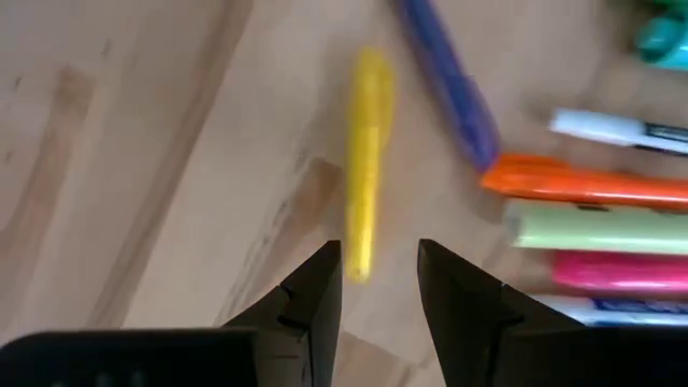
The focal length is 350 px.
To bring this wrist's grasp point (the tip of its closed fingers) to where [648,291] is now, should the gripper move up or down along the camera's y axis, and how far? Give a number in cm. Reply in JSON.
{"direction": "down", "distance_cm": 2.2}

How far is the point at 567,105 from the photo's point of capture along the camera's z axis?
134 millimetres

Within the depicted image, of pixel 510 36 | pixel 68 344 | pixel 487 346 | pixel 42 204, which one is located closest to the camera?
pixel 68 344

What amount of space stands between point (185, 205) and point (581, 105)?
0.17m

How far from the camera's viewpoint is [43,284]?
0.524ft

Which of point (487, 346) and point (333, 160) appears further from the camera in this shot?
point (333, 160)

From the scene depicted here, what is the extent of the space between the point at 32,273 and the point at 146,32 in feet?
0.40

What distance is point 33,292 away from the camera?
0.528 feet

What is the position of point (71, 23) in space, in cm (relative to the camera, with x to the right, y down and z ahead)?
(-10.7, -6.6, 13.4)

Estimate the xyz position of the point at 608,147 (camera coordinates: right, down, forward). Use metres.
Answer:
(0.104, -0.018, 0.137)

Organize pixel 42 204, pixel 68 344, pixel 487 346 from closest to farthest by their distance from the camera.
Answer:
pixel 68 344
pixel 487 346
pixel 42 204

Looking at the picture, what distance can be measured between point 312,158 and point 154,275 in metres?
0.09

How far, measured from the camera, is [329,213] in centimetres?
14.7

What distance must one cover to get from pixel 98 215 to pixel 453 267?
15.1cm

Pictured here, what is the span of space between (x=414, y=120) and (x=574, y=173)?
6.4 centimetres

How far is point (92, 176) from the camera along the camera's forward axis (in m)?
0.15

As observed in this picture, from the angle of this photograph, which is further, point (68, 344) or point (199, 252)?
point (199, 252)

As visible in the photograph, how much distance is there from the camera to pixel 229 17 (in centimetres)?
13.2

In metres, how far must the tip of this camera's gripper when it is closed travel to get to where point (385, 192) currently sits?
0.04

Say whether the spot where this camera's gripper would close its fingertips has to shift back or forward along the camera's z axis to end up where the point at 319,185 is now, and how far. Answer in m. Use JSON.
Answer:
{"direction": "forward", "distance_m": 0.036}

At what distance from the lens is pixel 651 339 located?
3.5 cm

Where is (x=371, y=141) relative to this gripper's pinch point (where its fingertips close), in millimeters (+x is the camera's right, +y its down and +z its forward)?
(-2, -38, 22)

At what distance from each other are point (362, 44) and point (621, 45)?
0.10 m

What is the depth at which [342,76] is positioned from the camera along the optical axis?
5.32 inches

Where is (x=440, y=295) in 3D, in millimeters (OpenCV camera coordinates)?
(22, 24, 84)

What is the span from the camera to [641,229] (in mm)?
130

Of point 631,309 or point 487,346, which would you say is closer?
point 487,346
